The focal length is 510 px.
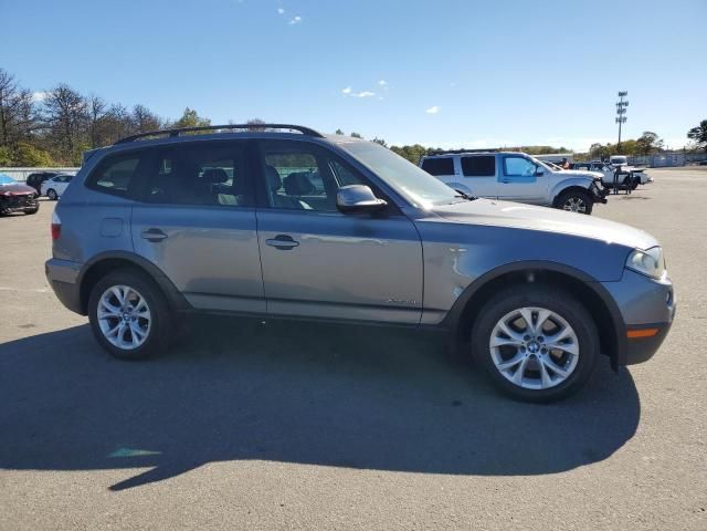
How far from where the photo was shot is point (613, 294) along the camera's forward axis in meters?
3.30

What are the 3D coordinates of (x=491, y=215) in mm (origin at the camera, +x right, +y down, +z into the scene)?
(998, -365, 3736)

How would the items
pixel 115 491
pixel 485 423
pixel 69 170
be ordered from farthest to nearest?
1. pixel 69 170
2. pixel 485 423
3. pixel 115 491

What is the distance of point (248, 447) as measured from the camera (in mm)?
3051

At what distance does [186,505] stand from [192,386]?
57.3 inches

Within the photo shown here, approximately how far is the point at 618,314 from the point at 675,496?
1.14 metres

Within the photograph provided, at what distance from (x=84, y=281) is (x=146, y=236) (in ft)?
2.68

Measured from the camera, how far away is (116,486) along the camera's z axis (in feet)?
8.87

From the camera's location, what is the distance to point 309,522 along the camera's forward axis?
2398mm

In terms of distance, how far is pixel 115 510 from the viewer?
251 cm

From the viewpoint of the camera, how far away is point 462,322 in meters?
3.70

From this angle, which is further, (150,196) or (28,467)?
(150,196)

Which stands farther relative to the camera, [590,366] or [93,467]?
[590,366]

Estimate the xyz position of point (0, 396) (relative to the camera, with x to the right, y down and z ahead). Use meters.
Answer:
(-2.62, 0.97, 3.82)

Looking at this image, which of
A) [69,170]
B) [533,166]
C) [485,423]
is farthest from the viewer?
[69,170]

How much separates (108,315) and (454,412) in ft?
9.95

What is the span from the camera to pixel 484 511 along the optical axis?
2451mm

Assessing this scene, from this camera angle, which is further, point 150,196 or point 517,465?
point 150,196

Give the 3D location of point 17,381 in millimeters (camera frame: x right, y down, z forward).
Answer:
(-2680, 920, 4102)

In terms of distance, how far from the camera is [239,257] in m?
4.03

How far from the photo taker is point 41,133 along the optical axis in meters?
59.2

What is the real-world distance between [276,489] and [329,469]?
12.4 inches

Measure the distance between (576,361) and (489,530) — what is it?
4.96ft
